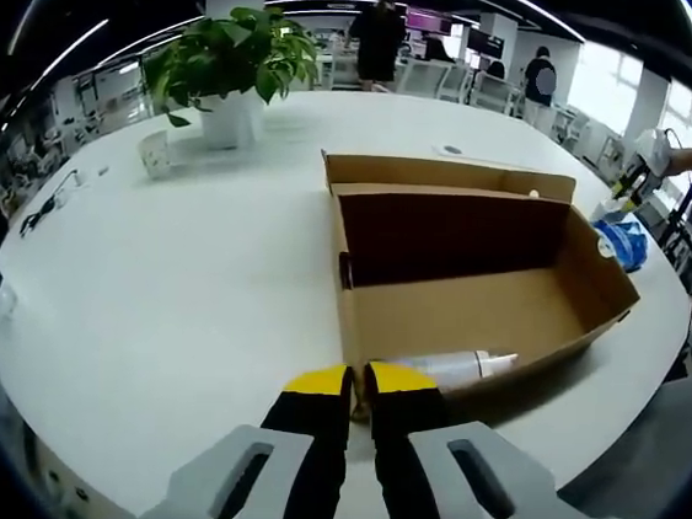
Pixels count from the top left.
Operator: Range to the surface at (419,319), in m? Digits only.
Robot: 0.220
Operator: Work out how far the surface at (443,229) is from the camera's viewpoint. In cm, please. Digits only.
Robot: 22.6
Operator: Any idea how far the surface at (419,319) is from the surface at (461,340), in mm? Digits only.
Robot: 43
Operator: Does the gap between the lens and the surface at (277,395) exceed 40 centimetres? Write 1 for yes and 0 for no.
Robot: 0
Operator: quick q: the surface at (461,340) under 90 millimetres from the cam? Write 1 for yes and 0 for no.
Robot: 0
